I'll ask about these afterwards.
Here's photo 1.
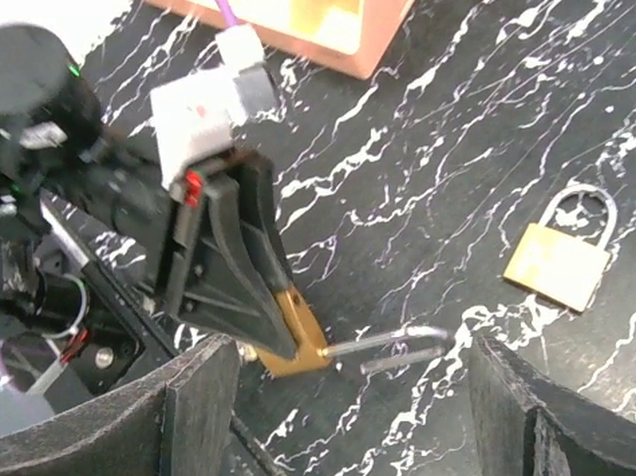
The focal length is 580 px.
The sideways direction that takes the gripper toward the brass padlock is right.
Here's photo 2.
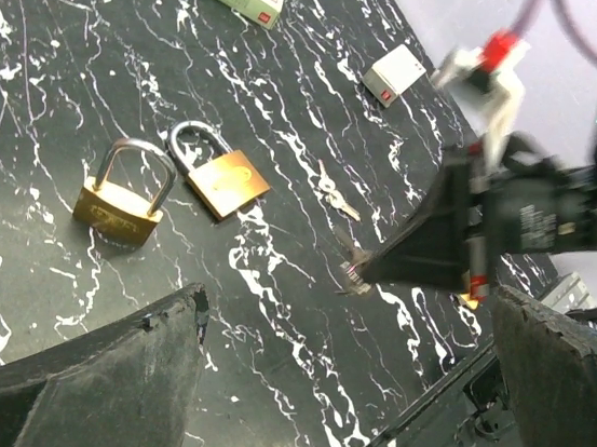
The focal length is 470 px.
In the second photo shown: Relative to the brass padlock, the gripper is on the right.
